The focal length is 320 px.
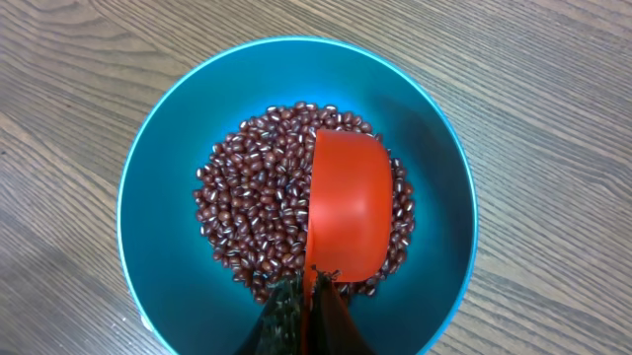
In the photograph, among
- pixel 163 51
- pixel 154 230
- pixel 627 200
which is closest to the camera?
pixel 154 230

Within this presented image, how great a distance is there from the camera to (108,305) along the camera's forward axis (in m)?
0.262

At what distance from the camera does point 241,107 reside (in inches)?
7.52

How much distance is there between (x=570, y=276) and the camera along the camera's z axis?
0.219 meters

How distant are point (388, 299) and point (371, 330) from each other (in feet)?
0.067

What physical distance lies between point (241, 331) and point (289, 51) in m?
0.150

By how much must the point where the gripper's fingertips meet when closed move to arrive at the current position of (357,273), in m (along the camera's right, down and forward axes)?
(0.016, 0.000, 0.020)

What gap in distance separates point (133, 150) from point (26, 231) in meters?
0.213

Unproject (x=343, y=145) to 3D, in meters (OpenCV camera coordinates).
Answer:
(0.011, -0.011, 0.119)

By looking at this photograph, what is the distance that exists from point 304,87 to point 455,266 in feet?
0.401

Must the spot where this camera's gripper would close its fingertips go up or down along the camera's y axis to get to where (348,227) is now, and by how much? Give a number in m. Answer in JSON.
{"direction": "up", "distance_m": 0.018}

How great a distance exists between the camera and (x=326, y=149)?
0.116 metres

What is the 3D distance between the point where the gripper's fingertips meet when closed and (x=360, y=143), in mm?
57

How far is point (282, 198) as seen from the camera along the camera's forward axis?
0.633ft

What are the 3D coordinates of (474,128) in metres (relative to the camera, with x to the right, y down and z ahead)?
(0.118, -0.035, 0.233)

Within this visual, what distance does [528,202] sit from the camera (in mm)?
225

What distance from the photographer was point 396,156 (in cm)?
18.9

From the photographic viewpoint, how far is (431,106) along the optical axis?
0.445 feet

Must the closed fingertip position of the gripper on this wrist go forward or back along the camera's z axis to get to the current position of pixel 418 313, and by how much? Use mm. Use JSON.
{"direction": "forward", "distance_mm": 55}

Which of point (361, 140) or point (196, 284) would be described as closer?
point (361, 140)

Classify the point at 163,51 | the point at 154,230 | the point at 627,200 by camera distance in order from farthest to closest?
the point at 163,51 → the point at 627,200 → the point at 154,230

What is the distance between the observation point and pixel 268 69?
16.7 cm

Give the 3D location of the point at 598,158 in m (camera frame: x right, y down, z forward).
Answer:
(0.199, -0.012, 0.221)

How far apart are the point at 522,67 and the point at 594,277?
155 millimetres

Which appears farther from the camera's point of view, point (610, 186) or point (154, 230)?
point (610, 186)

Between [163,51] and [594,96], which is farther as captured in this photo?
[163,51]

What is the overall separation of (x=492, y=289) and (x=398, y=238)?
0.099m
